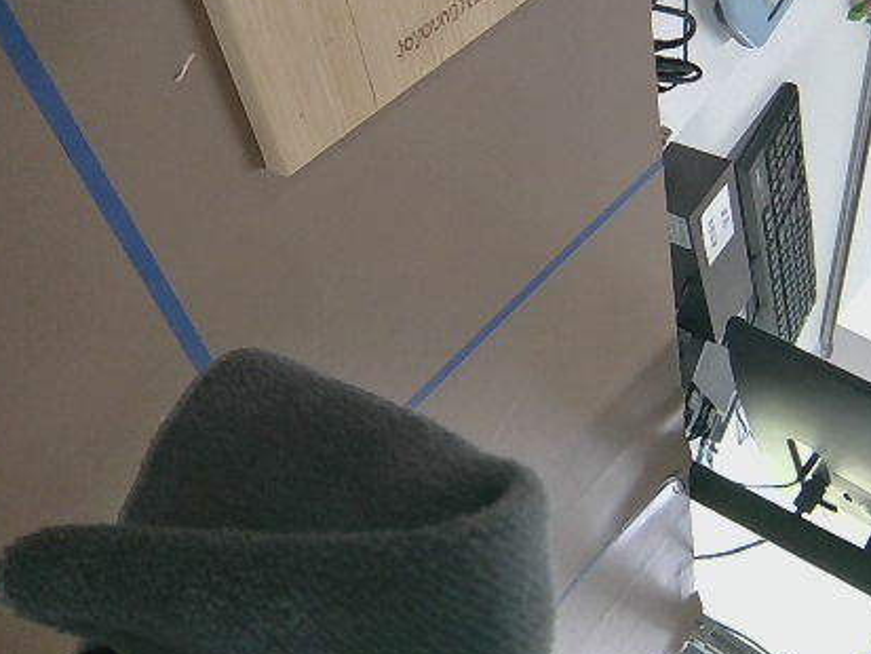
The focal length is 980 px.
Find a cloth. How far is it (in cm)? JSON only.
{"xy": [319, 576], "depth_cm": 13.4}
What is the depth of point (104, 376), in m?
0.460
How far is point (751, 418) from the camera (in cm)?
105.3
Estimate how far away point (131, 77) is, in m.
0.416
